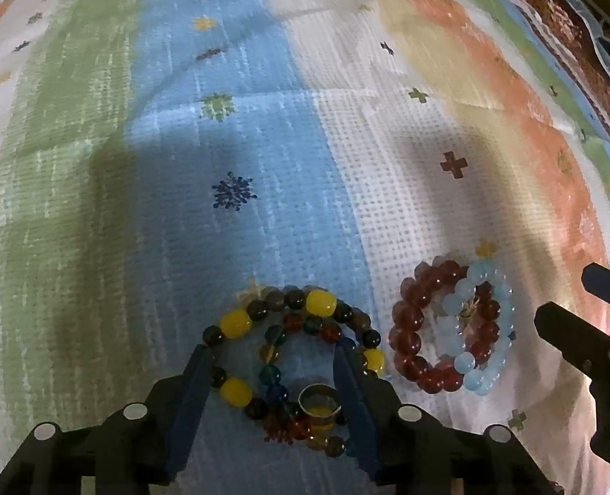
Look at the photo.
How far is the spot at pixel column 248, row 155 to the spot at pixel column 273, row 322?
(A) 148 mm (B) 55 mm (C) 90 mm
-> (C) 90 mm
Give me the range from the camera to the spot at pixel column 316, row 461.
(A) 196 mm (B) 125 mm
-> (B) 125 mm
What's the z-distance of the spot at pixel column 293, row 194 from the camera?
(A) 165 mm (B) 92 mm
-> (A) 165 mm
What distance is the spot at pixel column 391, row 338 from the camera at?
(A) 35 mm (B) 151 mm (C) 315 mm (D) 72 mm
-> (B) 151 mm
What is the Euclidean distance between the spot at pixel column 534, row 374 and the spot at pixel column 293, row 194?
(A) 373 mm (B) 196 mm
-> (B) 196 mm
